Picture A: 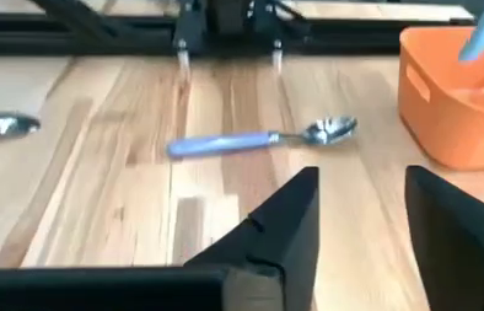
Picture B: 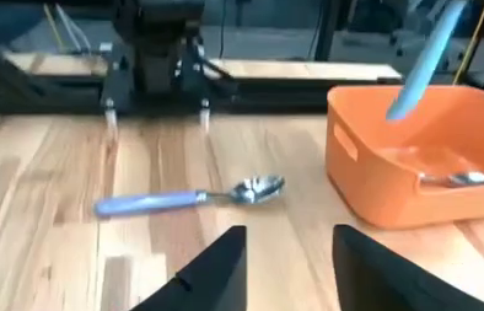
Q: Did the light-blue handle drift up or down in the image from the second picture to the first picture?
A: up
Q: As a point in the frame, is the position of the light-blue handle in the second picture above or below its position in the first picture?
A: below
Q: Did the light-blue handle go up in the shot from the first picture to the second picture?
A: no
